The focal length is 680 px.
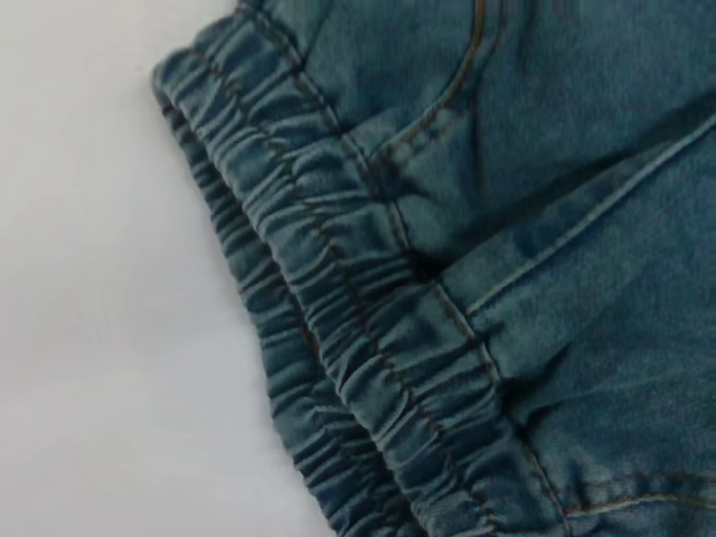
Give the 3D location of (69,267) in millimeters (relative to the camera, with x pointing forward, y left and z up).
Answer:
(240, 98, 1)

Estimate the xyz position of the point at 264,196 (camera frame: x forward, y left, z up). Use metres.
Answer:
(0.217, 0.027, 0.024)

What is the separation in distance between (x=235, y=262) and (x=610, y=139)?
0.425 ft

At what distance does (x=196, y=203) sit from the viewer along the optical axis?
23.8cm

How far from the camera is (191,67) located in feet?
0.74

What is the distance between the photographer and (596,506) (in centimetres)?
21.6

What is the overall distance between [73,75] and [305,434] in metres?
0.15

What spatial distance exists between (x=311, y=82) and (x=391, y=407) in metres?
0.11

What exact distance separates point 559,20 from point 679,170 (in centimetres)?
6.2

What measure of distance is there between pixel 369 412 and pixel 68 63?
16.3 cm

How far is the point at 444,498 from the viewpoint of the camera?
0.698ft

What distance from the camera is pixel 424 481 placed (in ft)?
0.70

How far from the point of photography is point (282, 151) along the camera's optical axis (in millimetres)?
221

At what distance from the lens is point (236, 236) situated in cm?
22.9

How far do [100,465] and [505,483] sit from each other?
134 millimetres

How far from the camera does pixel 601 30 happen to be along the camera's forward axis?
0.742 ft

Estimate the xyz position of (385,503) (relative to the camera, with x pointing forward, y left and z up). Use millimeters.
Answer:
(218, -11, -74)

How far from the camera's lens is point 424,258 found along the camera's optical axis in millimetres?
216
